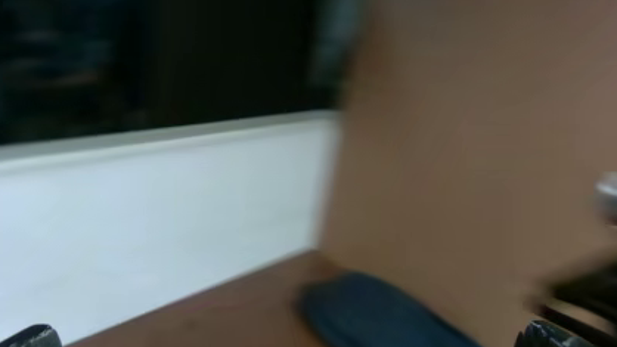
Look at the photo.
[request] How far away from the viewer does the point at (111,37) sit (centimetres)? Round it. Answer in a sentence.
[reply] Looking through the camera, the point at (111,37) is about 78 centimetres away.
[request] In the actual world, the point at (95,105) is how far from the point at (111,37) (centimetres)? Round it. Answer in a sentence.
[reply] The 3D distance between the point at (95,105) and the point at (111,37) comes to 12 centimetres.
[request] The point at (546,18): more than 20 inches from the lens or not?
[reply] Yes.
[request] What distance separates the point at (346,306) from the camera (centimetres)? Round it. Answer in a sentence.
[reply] In camera coordinates, the point at (346,306) has a depth of 106 centimetres.
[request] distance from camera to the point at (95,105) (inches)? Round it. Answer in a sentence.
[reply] In camera coordinates, the point at (95,105) has a depth of 32 inches.
